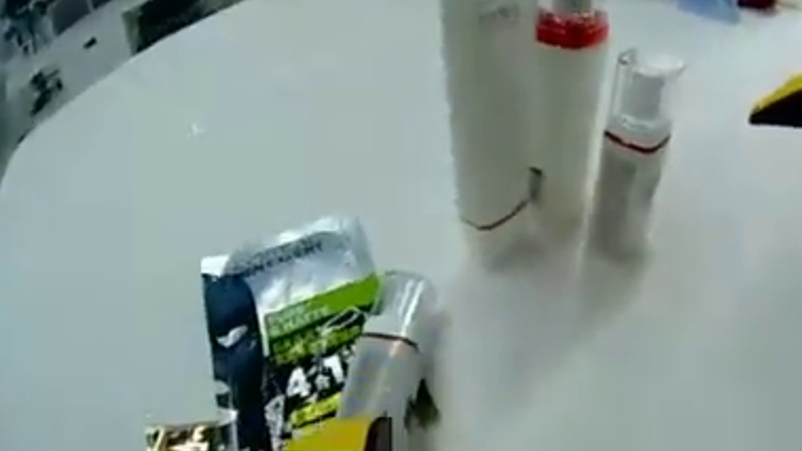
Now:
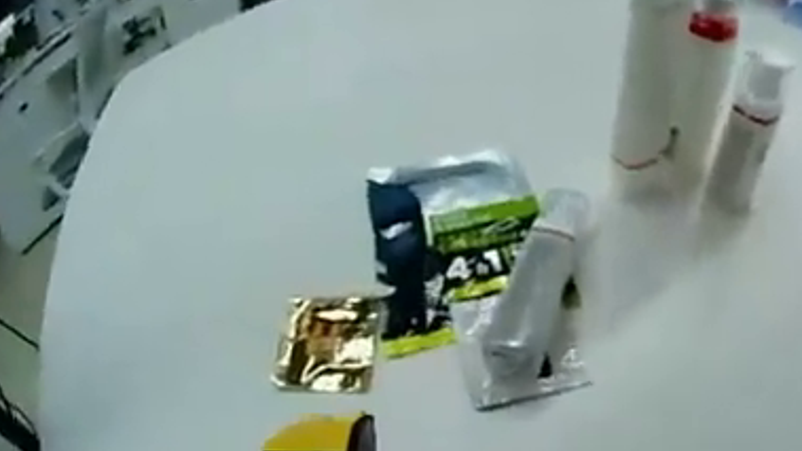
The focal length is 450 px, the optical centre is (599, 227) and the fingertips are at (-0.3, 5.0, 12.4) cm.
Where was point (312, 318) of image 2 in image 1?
out of view
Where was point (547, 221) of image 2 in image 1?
[378, 321]
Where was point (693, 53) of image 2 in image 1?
[546, 71]
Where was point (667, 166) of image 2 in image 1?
[534, 214]
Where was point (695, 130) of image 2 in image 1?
[563, 165]
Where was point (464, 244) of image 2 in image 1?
[301, 350]
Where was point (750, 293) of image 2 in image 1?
[652, 365]
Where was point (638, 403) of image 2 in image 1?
out of view
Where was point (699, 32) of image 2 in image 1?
[552, 41]
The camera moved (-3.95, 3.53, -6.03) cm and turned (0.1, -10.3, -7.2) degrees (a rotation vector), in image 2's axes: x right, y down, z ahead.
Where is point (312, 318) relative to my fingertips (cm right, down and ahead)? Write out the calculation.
Match in image 1: out of view, so can't triangulate
Depth by eye ≈ 22.4 cm
Right of the camera ≈ -17.2 cm
Down from the camera ≈ 5.4 cm
Offset = (right, down, depth) - fingertips = (-17.2, 5.4, 22.4) - (-0.3, 5.0, 12.4) = (-16.9, 0.4, 10.0) cm
Is that point where the fingertips would close? no
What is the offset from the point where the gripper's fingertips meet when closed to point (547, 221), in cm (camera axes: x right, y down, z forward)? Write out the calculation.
Match in image 1: (378, 321)
Lens distortion: too large to triangulate
Depth by eye ≈ 25.9 cm
Right of the camera = (x - centre x) · depth / focal length = (547 - 599) · 25.9 / 450 = -3.0 cm
Down from the camera = (y - centre y) · depth / focal length = (221 - 227) · 25.9 / 450 = -0.3 cm
Offset = (right, down, depth) - fingertips = (-3.0, -0.3, 25.9) - (-0.3, 5.0, 12.4) = (-2.7, -5.3, 13.5) cm
Is that point where the fingertips would close? no
